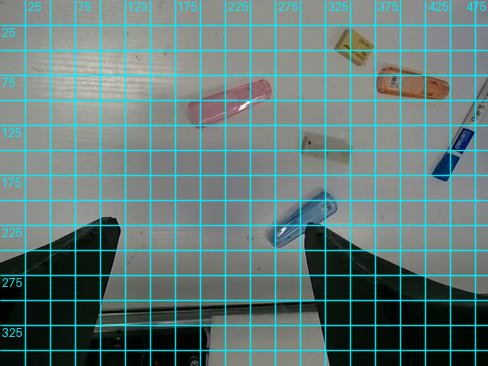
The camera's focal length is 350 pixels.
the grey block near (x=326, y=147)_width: 23 mm
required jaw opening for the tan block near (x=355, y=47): 24 mm
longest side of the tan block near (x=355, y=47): 35 mm
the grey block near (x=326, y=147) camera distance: 366 mm
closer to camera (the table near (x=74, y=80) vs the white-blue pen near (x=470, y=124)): The table
